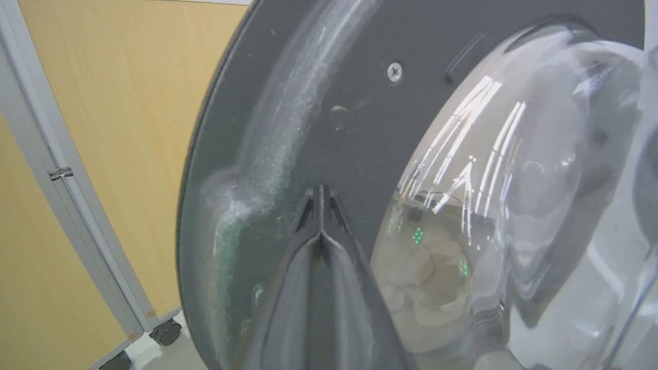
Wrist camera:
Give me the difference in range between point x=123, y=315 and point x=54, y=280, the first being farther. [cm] 8.5 centimetres.
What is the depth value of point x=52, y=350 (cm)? 43.3 centimetres.
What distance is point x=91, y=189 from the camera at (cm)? 40.2 centimetres.
